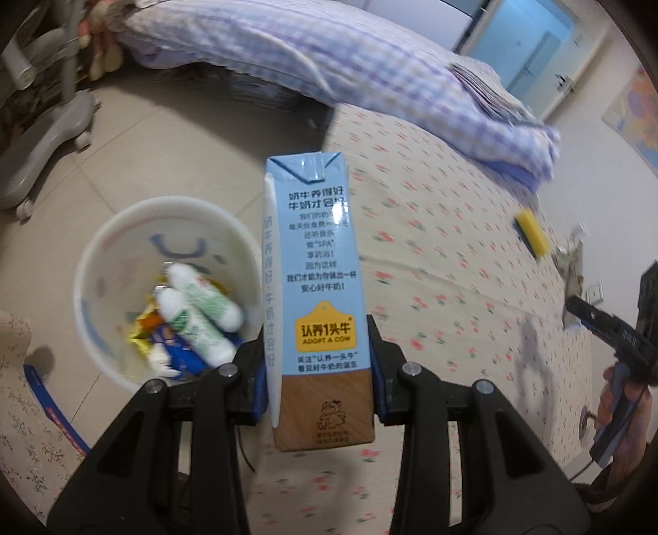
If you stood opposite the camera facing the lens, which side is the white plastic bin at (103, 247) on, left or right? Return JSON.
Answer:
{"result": "right"}
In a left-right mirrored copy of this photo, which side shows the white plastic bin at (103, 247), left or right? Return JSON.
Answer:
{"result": "right"}
